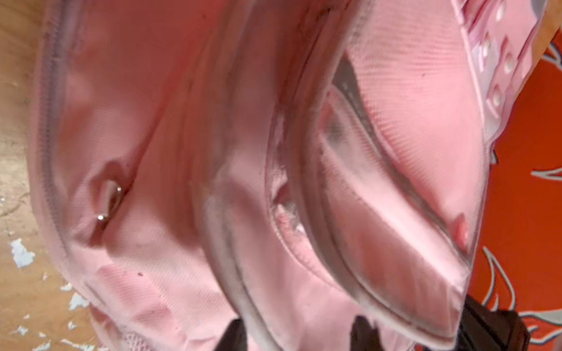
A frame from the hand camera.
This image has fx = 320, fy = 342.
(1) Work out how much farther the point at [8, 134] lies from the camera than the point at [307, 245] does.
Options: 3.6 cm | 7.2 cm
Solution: 3.6 cm
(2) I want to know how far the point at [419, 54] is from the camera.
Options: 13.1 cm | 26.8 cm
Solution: 13.1 cm
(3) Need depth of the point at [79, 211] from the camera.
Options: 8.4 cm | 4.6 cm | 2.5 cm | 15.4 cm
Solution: 15.4 cm
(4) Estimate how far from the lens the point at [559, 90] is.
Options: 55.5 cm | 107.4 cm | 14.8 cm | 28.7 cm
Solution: 55.5 cm
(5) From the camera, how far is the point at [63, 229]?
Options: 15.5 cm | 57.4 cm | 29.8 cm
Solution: 15.5 cm
